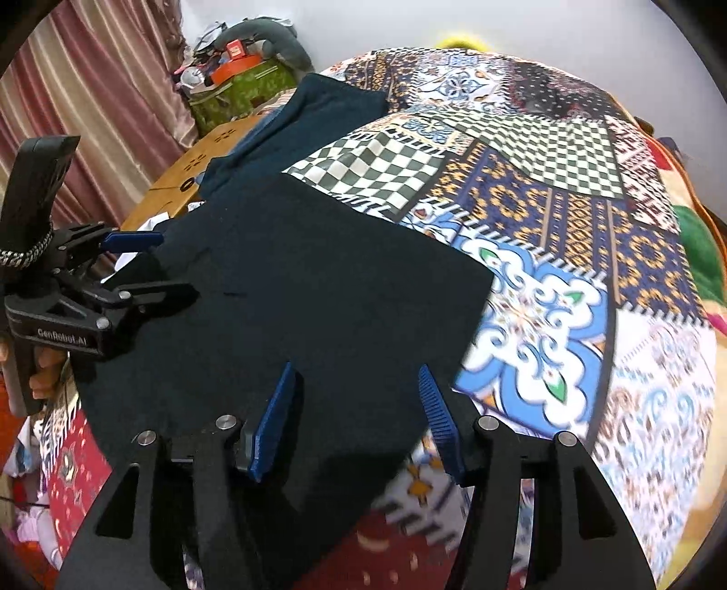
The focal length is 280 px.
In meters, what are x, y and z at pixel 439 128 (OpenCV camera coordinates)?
(0.091, -0.188, 0.254)

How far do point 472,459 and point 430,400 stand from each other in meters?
0.034

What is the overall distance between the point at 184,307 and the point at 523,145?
1.335 ft

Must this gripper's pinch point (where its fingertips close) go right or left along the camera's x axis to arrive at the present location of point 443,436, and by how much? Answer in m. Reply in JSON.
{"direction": "right", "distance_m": 0.026}

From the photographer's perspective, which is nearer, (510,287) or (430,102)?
(510,287)

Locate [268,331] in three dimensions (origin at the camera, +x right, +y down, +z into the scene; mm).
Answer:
(-45, 16, 140)

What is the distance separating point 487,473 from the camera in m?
0.054

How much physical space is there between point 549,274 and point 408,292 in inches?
4.77

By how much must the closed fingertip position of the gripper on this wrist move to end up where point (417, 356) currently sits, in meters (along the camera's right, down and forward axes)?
(0.029, -0.010, 0.001)

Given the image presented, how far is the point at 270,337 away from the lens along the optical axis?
0.452ft

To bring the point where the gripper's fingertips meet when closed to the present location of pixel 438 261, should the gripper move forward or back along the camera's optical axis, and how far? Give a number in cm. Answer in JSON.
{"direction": "forward", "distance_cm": 3.1}

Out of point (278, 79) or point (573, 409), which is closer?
point (573, 409)

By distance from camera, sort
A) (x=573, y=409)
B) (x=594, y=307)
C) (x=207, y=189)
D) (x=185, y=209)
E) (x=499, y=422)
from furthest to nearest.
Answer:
(x=185, y=209) → (x=207, y=189) → (x=594, y=307) → (x=573, y=409) → (x=499, y=422)

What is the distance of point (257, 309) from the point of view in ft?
0.489

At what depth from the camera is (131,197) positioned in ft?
3.711

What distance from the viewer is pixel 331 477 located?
9.7cm

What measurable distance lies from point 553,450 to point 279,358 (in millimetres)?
120

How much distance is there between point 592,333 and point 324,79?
1.847 ft

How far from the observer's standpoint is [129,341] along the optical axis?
0.426 feet

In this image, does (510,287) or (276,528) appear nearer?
(276,528)

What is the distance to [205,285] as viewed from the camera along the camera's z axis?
16.3 centimetres

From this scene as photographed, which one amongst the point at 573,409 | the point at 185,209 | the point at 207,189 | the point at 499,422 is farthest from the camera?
the point at 185,209

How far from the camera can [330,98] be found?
417 millimetres

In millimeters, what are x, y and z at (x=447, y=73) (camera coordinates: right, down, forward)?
(194, -481, 423)

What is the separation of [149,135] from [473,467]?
1914 millimetres

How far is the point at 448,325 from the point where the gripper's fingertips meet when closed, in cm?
5.4

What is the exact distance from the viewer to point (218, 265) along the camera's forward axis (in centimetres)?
17.2
